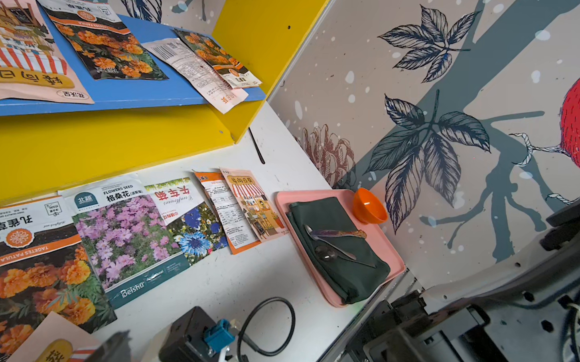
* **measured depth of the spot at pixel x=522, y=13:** 65 cm
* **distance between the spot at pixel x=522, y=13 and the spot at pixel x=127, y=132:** 85 cm
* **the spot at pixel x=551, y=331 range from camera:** 21 cm
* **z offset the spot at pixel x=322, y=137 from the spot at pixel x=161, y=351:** 79 cm
